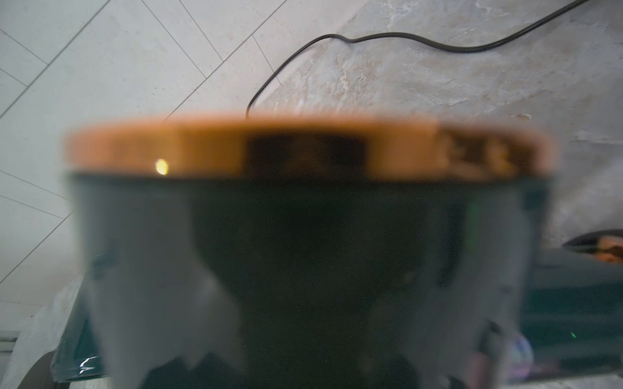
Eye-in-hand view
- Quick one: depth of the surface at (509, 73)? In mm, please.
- Estimated at 184 mm.
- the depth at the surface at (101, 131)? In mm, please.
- Depth: 350 mm.
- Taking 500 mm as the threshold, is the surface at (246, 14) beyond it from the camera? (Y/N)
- N
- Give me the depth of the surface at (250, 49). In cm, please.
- The surface at (250, 49) sits about 36.3 cm away.
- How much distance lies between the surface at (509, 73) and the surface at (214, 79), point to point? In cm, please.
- The distance is about 38.5 cm.
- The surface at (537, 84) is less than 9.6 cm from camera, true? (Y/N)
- N
